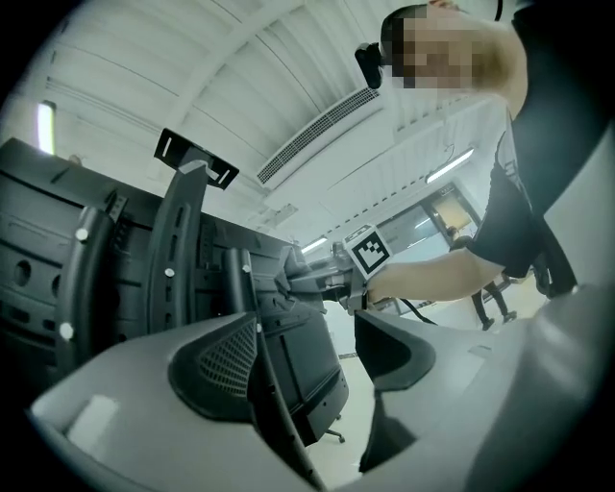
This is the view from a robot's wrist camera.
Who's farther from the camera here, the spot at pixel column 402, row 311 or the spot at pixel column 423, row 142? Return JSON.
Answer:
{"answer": "spot at pixel column 402, row 311"}
